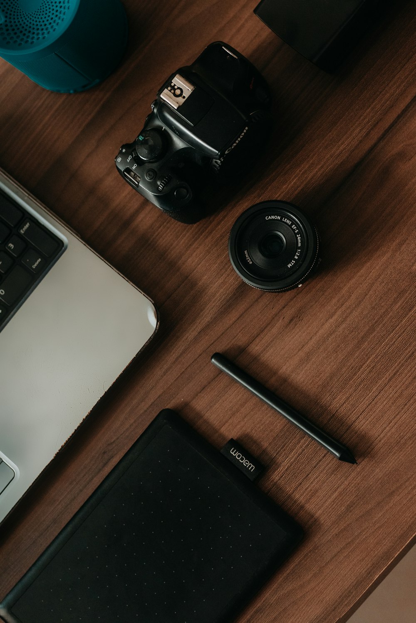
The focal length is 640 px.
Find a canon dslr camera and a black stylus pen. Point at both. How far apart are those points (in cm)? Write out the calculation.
Canon dslr camera: pixel (199, 131), depth ≈ 45.1 cm
Black stylus pen: pixel (283, 408), depth ≈ 49.1 cm
Offset across the image ≈ 21.2 cm
Depth offset = 49.1 − 45.1 = 4.0 cm
Total distance = √(offset across the image² + depth offset²) = √(21.2² + 4.0²) = 21.6 cm
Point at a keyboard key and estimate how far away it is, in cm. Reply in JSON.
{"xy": [38, 237], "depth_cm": 50.8}
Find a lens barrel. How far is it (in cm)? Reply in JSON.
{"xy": [273, 246], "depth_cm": 49.1}
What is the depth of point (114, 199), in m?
0.540
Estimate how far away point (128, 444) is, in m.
0.531
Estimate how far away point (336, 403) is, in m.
0.490
